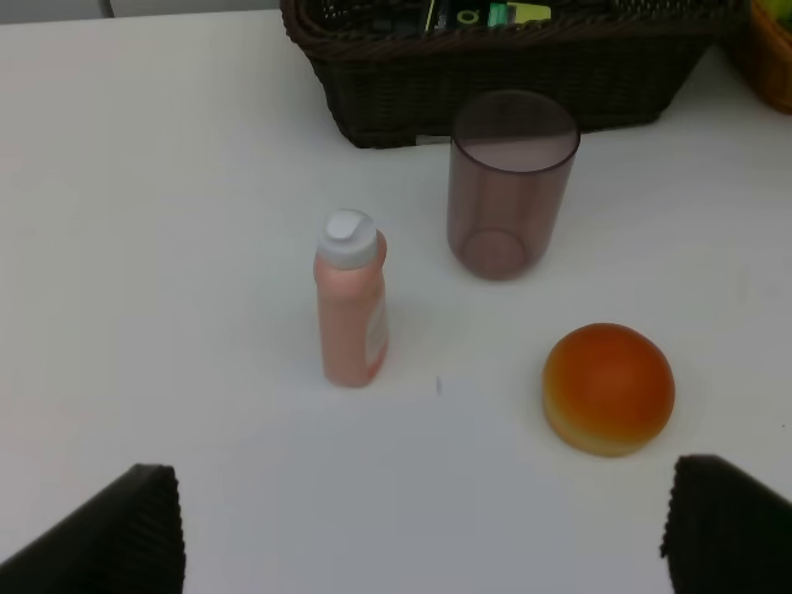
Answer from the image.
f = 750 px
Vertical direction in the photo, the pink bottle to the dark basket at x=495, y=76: up.
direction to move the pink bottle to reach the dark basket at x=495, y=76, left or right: right
